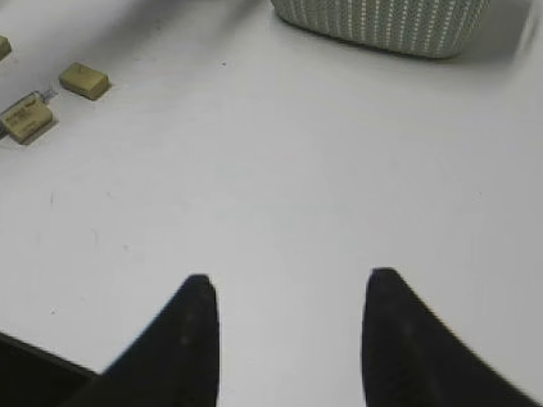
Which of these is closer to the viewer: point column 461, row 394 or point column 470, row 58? point column 461, row 394
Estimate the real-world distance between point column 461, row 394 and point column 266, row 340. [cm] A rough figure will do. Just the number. 29
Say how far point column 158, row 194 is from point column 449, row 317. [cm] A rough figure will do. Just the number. 20
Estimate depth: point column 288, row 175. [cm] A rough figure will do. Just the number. 43
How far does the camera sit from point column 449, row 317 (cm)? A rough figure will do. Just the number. 36
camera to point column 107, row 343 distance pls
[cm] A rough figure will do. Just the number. 37
